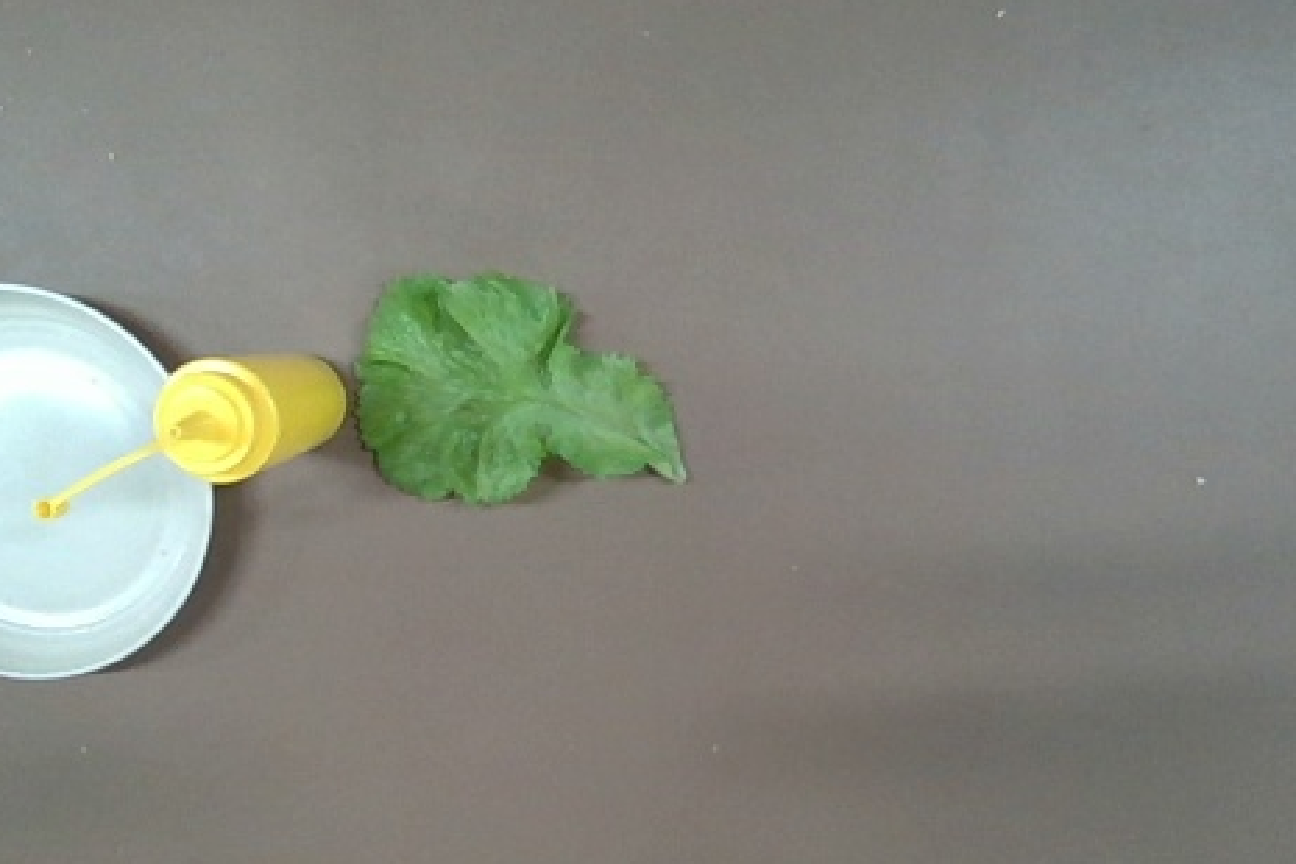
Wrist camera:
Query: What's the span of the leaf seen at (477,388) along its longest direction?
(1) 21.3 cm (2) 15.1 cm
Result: (2)
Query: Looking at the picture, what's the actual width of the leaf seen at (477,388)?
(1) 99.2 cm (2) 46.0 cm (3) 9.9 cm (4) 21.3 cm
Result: (3)
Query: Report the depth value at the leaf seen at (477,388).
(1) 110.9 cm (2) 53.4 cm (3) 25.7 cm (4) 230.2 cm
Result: (2)
